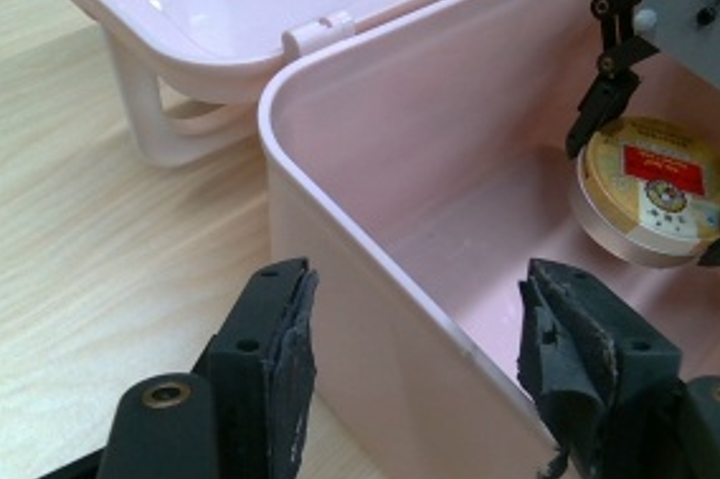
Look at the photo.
[request] Check whether the width of the small round tin is under 4.8 centimetres. Yes or no?
[reply] no
[request] Say the depth of the small round tin.
[reply] The depth is 23.2 centimetres.
[request] Depth of the box at (x=414, y=117) from the viewer?
[reply] It's roughly 21.3 centimetres from the lens.
